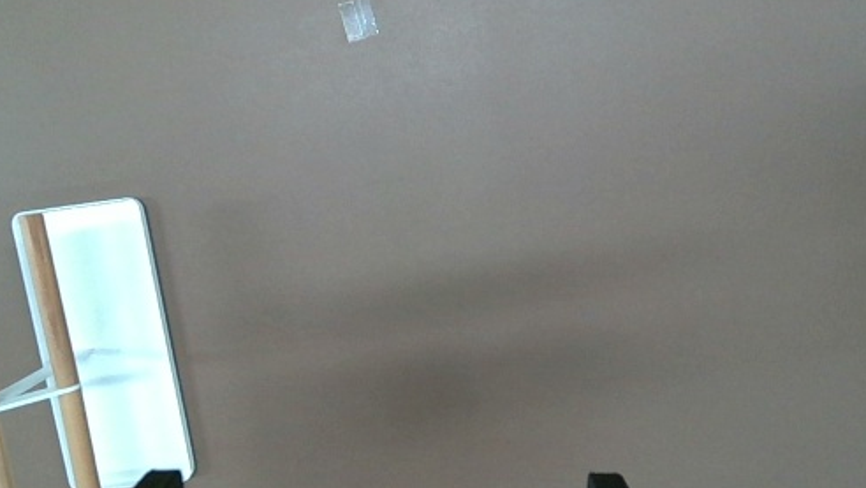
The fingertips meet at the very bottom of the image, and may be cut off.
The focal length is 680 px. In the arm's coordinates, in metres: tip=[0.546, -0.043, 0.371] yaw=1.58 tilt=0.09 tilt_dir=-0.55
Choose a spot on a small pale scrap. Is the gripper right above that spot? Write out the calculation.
Small pale scrap: at (358, 20)
Spot straight below the gripper: (440, 229)
Error right in the picture: about -0.061 m
Error up in the picture: about 0.162 m
Picture right, in the arm's axes = (cos(yaw), sin(yaw)) = (cos(1.58), sin(1.58)) = (-0.009, 1.000)
Picture up, in the arm's axes = (-sin(yaw), cos(yaw)) = (-1.000, -0.009)
Move = error right * picture right + error up * picture up = -0.061 * (-0.009, 1.000) + 0.162 * (-1.000, -0.009) = (-0.161, -0.062) m
New position = tip + move = (0.546, -0.043) + (-0.161, -0.062) = (0.385, -0.105) m
Distance to move = sqrt((-0.161)^2 + (-0.062)^2) = 0.173 m
Lined up (within 0.02 m)? 0.173 >= 0.02, so no
